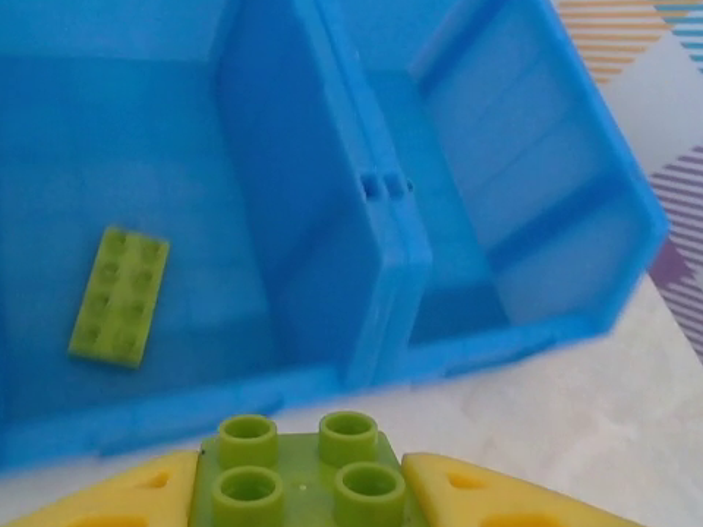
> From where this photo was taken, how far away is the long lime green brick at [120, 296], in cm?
25.7 centimeters
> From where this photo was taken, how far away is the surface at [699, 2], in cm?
45.2 centimeters
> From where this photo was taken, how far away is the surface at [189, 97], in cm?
33.3 centimeters
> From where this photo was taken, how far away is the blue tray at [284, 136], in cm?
26.6 centimeters
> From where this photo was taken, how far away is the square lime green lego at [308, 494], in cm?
7.8 centimeters
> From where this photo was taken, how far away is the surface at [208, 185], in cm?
31.5 centimeters
